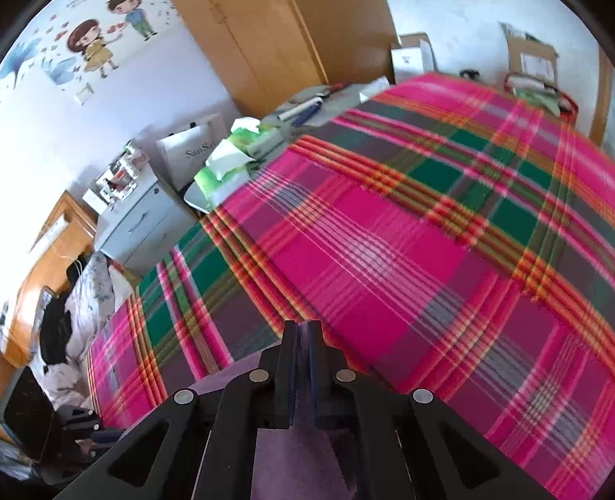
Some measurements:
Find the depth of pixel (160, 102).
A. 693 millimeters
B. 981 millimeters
B.
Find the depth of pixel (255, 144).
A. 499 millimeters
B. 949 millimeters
A.
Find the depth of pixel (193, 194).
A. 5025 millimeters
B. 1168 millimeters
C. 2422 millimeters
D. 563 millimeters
D.
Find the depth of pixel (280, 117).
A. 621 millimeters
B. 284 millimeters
A.
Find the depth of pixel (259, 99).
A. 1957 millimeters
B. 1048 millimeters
B.
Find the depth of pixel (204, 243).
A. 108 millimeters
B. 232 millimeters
B.
